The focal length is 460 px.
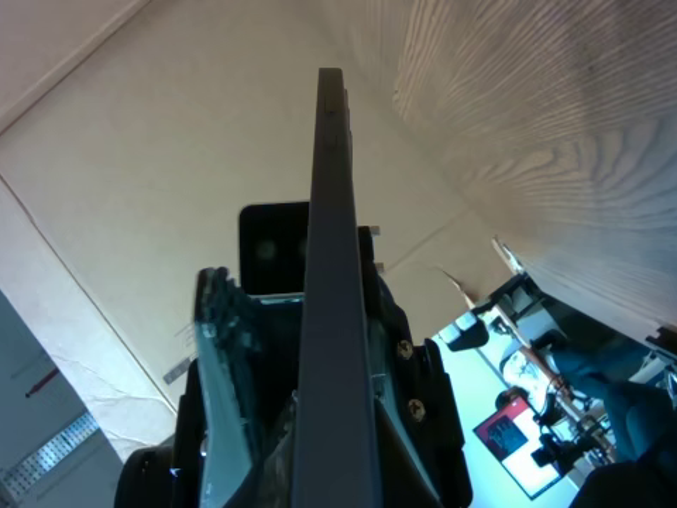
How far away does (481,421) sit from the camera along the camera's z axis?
3.336 m

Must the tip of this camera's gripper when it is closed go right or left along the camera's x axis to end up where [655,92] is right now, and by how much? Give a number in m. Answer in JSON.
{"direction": "right", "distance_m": 0.147}

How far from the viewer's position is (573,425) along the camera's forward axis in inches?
96.48

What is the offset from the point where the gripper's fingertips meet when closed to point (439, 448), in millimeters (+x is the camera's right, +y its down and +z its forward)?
(32, 31, 59)

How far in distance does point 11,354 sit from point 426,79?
301.2 cm

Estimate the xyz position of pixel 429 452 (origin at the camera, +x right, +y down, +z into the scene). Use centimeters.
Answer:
(3.1, 6.6, 15.3)

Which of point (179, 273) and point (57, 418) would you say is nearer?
point (179, 273)

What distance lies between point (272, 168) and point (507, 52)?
0.568 meters

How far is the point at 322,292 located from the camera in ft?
0.283

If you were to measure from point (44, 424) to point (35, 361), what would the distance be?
361 mm

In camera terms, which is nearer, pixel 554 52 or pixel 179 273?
pixel 554 52

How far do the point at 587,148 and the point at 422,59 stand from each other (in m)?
0.219

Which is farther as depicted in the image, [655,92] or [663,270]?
[663,270]

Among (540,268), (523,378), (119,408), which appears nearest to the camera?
(540,268)

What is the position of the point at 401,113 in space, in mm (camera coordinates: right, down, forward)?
(103, -228, 738)

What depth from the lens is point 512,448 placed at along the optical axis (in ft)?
9.954

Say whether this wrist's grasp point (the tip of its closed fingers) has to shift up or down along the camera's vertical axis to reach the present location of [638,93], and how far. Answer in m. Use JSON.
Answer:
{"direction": "up", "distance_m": 0.114}

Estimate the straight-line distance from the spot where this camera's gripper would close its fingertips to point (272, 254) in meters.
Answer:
0.110

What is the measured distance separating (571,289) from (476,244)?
0.239m

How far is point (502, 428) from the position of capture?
3082 mm

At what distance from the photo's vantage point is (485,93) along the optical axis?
1.254ft

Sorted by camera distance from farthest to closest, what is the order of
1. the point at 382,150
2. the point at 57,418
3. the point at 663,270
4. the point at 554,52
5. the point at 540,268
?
the point at 57,418 > the point at 382,150 > the point at 540,268 > the point at 663,270 > the point at 554,52

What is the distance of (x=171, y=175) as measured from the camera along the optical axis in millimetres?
832

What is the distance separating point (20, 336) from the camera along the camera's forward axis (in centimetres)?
264.1

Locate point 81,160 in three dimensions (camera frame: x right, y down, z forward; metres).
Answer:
(-0.470, -0.172, 0.840)

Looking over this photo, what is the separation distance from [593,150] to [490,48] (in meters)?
0.100

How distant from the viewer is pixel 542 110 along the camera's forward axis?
1.039 ft
